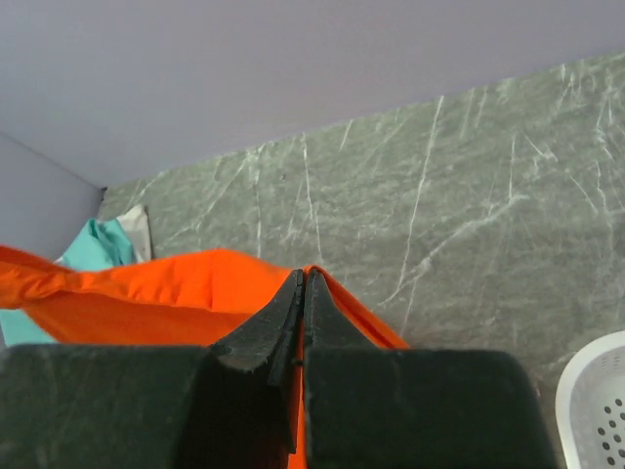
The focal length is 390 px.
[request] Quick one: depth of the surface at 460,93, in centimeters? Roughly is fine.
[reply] Close to 58 cm.
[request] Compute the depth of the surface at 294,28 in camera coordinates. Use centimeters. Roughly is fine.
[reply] 51 cm, roughly.
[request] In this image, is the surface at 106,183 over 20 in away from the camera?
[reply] Yep.
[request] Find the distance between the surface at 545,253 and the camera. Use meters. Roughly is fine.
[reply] It's 0.44 m away.
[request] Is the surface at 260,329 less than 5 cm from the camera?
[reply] Nope.
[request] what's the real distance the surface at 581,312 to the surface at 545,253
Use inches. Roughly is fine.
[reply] About 3 in apart.
